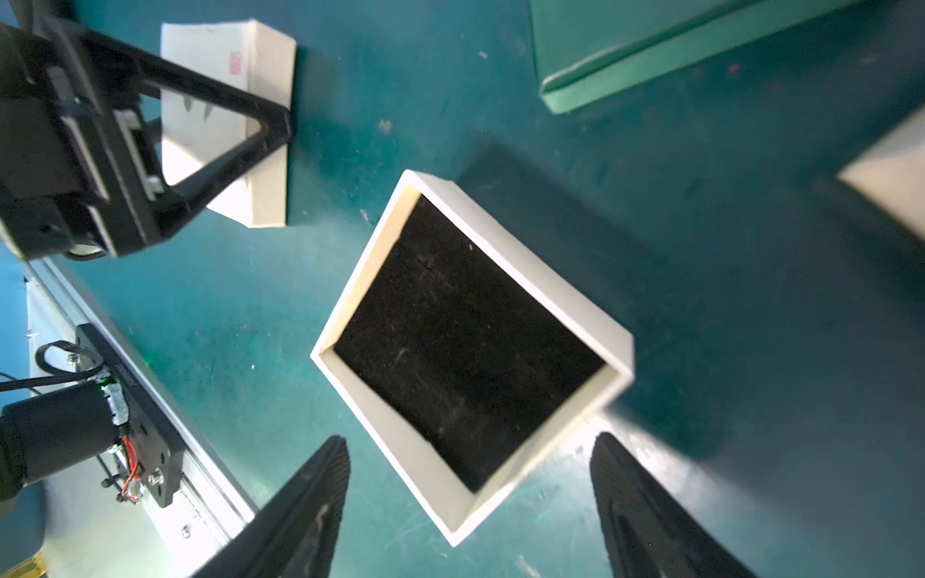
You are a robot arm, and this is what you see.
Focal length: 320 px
Please give the three-axis offset from the jaws to the white lid at x=270, y=188. Tell me briefly.

101 millimeters to the left, 52 millimeters up and 108 millimeters forward, gripper frame.

Please give the three-axis offset from the jaws to the lift-off lid box at x=550, y=295. Tell me briefly.

26 millimeters to the right, 41 millimeters up and 22 millimeters forward, gripper frame.

Please give the three-axis offset from the jaws to the dark green box at x=651, y=45. Tell me briefly.

41 millimeters to the right, 99 millimeters up and 24 millimeters forward, gripper frame.

